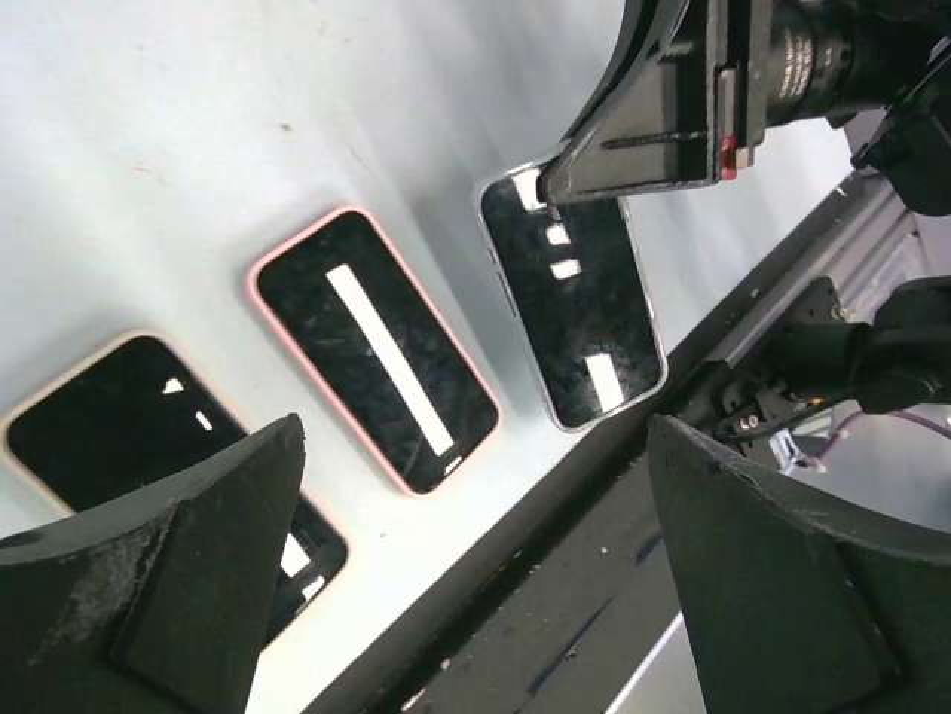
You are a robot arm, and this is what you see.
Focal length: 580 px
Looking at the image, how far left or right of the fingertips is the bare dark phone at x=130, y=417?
5.7 in left
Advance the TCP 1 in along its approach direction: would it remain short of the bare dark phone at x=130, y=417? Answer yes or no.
yes
